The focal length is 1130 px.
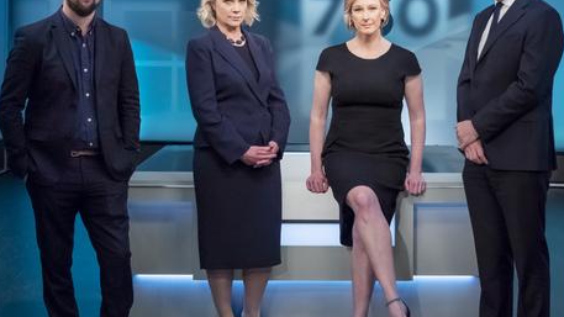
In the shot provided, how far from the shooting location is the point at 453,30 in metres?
10.4

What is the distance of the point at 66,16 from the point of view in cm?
395

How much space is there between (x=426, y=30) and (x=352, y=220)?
6408 mm

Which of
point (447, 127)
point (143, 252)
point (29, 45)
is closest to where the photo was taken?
point (29, 45)

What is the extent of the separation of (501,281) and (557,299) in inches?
55.0

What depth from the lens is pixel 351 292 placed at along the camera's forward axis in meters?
4.92

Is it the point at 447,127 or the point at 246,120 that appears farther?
the point at 447,127

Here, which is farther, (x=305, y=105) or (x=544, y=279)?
(x=305, y=105)

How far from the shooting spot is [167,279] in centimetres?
492

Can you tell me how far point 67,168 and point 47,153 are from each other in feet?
0.28

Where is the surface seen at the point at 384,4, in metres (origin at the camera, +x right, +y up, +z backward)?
(0.38, 0.57, -4.19)

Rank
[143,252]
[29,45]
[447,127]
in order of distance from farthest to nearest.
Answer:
[447,127]
[143,252]
[29,45]

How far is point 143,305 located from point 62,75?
1.38m

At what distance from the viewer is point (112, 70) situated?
157 inches

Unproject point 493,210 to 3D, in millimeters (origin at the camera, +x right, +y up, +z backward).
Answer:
(790, -194, -4231)

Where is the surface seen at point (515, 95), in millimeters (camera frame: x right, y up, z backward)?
(820, 221, -3973)

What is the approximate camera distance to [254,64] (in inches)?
173

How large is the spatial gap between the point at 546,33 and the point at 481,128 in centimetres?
40

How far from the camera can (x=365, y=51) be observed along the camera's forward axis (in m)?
4.31

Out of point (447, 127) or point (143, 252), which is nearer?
point (143, 252)

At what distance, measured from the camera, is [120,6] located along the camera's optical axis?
10648mm

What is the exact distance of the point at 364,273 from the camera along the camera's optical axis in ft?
13.8

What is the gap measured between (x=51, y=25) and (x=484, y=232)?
1.77 meters
